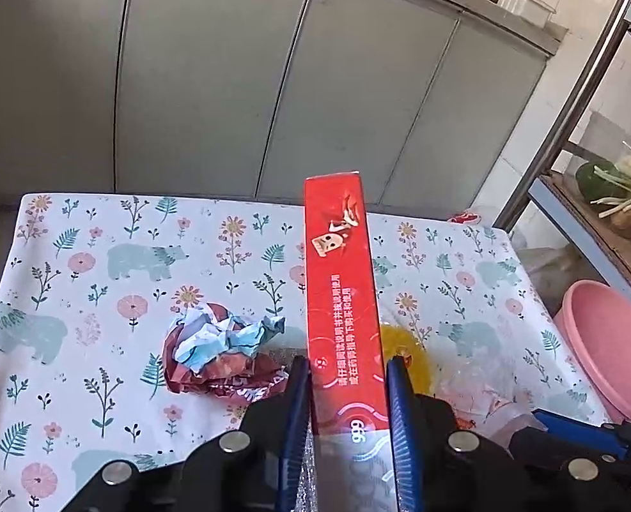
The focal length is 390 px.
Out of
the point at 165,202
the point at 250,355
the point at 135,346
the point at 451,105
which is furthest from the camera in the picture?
the point at 451,105

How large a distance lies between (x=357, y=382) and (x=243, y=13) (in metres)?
0.860

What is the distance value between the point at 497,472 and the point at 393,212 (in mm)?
1267

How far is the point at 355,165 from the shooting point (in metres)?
1.114

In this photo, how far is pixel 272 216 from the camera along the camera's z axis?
35.1 cm

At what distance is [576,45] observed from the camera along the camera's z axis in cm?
86.6

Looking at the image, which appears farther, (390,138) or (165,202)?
(390,138)

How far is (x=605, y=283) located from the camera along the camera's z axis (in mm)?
472

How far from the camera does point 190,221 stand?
32.2 cm

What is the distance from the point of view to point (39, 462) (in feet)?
0.509

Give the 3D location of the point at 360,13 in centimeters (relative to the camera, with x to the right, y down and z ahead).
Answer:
(9.4, -56.8, 79.2)

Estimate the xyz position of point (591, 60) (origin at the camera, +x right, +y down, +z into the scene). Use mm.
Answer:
(464, -348, 495)

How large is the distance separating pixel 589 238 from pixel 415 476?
631mm

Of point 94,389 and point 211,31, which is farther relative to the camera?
point 211,31

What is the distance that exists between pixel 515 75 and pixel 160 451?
48.78 inches

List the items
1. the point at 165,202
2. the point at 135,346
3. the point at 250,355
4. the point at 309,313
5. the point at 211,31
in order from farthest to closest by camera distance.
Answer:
the point at 211,31 → the point at 165,202 → the point at 135,346 → the point at 250,355 → the point at 309,313

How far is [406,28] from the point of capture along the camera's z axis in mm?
840

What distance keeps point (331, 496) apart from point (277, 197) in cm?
106.5

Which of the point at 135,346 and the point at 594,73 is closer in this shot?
the point at 135,346

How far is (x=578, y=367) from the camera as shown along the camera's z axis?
309mm

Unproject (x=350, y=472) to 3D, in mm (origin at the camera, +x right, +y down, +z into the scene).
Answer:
(9, 60, 97)

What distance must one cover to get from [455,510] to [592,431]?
0.149 meters

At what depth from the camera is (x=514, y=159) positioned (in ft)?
3.758
